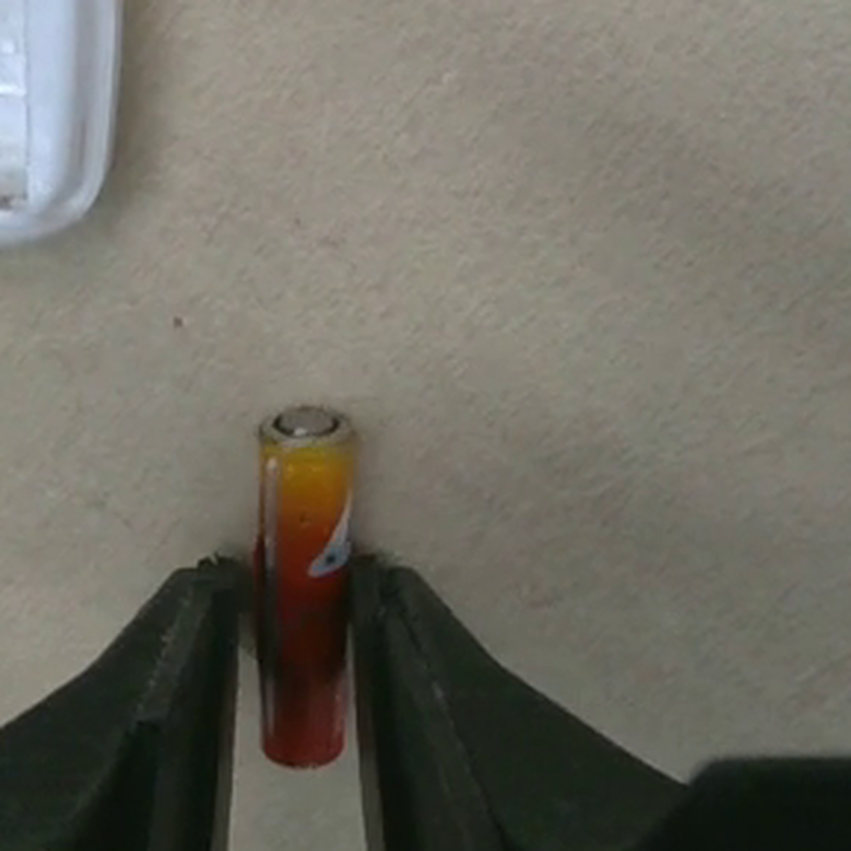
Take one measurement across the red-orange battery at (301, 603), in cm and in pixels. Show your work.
True size ≈ 4.3 cm
Opposite edges: (297, 767), (307, 407)
Apparent size = √((307 − 297)² + (767 − 407)²) = 360 px
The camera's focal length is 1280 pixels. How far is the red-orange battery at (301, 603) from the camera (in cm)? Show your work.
Depth = focal length × true size / apparent size = 1280 × 4.3 / 360 = 15.3 cm
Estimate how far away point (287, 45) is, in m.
0.13
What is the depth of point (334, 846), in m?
0.17
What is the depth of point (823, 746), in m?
0.15
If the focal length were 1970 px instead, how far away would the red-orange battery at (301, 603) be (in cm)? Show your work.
Depth = focal length × true size / apparent size = 1970 × 4.3 / 360 = 23.5 cm
